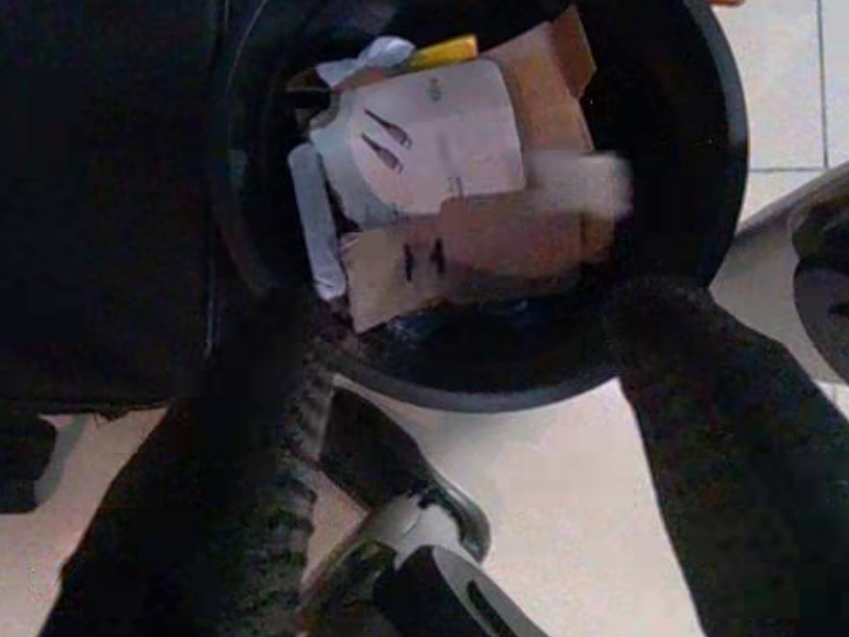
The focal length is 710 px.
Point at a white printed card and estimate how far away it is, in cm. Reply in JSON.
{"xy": [439, 131], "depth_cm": 41.0}
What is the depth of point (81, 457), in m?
0.550
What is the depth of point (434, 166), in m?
0.410
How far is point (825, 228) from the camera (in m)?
0.276
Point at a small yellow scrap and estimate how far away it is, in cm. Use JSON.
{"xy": [439, 52], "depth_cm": 45.5}
